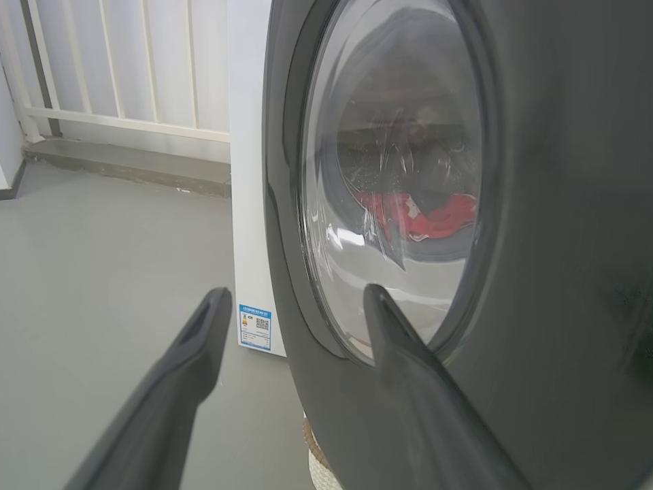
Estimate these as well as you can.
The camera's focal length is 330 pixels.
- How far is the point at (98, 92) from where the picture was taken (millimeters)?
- 1211 mm
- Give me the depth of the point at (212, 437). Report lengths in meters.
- 0.491 m
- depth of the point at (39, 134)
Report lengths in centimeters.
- 129.3 cm
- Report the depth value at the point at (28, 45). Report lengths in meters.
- 1.145 m
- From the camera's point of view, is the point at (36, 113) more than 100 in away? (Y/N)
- N
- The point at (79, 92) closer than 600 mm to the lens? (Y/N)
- N
